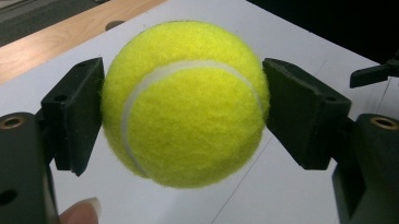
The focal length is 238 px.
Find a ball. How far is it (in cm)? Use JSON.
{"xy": [183, 103], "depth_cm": 7.9}
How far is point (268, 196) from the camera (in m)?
0.25
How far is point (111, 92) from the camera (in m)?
0.09
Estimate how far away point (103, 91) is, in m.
0.10
